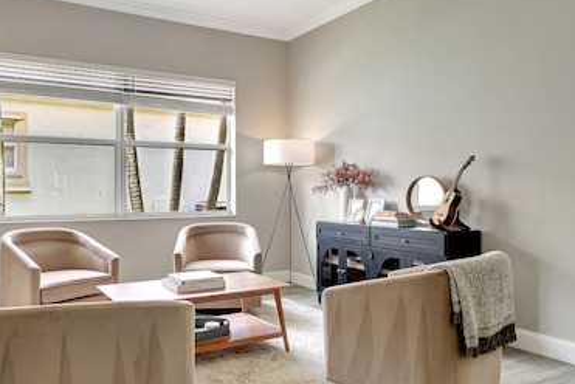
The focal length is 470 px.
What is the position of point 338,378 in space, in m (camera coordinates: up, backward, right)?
(-0.95, -2.46, 0.24)

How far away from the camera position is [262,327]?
10.3 ft

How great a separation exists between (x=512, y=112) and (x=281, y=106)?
2.58 metres

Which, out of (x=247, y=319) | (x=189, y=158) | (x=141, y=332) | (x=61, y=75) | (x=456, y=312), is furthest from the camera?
(x=189, y=158)

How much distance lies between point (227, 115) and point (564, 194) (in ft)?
10.4

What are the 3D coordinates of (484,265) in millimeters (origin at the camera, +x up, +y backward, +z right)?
(-348, -2395, 900)

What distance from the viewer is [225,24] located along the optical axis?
5.00m

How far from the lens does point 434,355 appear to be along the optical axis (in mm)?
2174

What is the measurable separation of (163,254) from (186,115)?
1490 millimetres

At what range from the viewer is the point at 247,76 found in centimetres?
523

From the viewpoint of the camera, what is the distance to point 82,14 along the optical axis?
13.6 ft

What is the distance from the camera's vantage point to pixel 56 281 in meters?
3.07

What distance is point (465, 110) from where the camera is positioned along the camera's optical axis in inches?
149

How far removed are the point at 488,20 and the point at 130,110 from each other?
311cm

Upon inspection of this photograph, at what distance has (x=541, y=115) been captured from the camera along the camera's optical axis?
11.1 feet

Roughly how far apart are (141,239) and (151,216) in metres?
0.25

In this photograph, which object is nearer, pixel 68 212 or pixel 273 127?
pixel 68 212

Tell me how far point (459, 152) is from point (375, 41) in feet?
4.47

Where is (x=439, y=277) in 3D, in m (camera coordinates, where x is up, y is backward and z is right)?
(-0.38, -2.19, 0.64)

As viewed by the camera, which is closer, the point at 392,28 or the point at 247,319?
the point at 247,319

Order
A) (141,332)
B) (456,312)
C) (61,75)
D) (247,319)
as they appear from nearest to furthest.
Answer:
(141,332) < (456,312) < (247,319) < (61,75)

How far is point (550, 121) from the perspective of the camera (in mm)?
3329

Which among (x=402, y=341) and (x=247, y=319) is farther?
(x=247, y=319)
